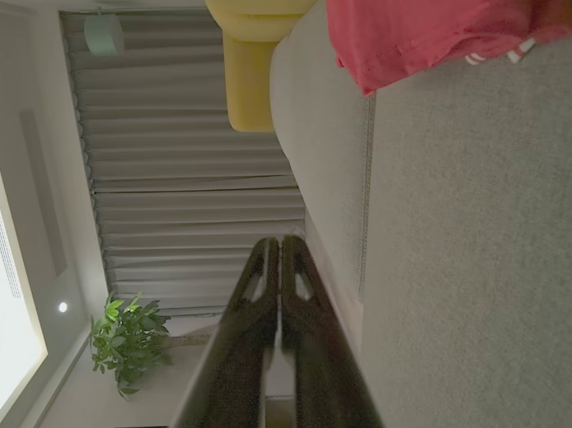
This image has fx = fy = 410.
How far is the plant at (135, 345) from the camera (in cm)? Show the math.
Real size: about 59.0 cm
Edges: (92, 350), (163, 343)
Apparent size = sqrt((163 - 92)^2 + (350 - 343)^2) = 71 px
Distance from the camera = focal length * real size / apparent size = 410 * 59.0 / 71 = 340.7 cm
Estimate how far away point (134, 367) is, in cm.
342.4
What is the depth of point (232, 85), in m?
2.721
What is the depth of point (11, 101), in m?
3.081
